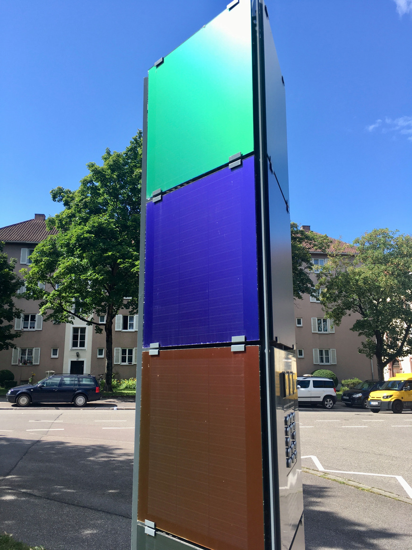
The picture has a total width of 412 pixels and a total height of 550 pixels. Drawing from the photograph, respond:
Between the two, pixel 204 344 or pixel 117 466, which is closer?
pixel 204 344

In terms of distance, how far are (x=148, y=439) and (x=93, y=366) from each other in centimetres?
3763

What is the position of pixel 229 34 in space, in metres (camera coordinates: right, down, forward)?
(0.17, -1.68, 3.04)

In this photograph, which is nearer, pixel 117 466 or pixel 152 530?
pixel 152 530

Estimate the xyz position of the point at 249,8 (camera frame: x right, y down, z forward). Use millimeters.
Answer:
(293, -1785, 2910)

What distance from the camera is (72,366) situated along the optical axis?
1516 inches

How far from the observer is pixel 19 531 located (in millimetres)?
4922

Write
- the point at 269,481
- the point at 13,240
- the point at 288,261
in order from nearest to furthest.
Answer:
the point at 269,481
the point at 288,261
the point at 13,240

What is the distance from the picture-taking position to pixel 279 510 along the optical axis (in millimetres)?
2439

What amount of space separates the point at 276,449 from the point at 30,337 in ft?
129

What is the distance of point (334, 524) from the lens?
5.55 meters

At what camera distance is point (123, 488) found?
22.8 ft

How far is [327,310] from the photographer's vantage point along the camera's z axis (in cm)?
3619

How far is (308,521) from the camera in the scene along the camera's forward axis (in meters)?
5.62

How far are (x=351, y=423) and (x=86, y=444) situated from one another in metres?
10.3

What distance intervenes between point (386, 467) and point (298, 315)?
107 ft

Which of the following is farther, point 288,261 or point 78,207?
point 78,207

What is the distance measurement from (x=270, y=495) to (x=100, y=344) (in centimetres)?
3836

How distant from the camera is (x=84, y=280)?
82.7 ft

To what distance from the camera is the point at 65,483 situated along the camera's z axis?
7.20 m

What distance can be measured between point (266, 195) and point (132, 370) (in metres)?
37.4

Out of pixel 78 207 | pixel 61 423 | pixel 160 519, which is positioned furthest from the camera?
pixel 78 207

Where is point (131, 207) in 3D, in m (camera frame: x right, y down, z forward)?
(-4.74, -4.28, 27.50)
